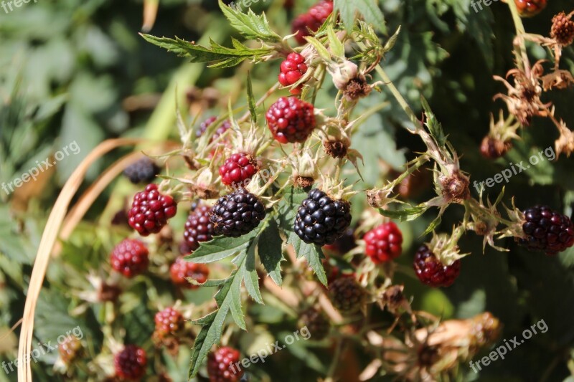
Operator: Of the two, the green leaf near (x=209, y=53) and the spot at (x=544, y=146), which is closest to the camera?
Options: the spot at (x=544, y=146) | the green leaf near (x=209, y=53)
Robot: the green leaf near (x=209, y=53)
Operator: Which is closer: the spot at (x=127, y=315), the red berry cluster near (x=151, y=211)?
Options: the spot at (x=127, y=315) | the red berry cluster near (x=151, y=211)
Robot: the red berry cluster near (x=151, y=211)
Operator: Depth check: is the spot at (x=513, y=192) in front of the spot at (x=295, y=69) from the camera's point of view?
Options: Yes | No
Robot: No
Operator: How much distance separates the camera from the ripe black blackberry near (x=322, y=218)?
Options: 28 cm | 20 cm
Robot: 28 cm
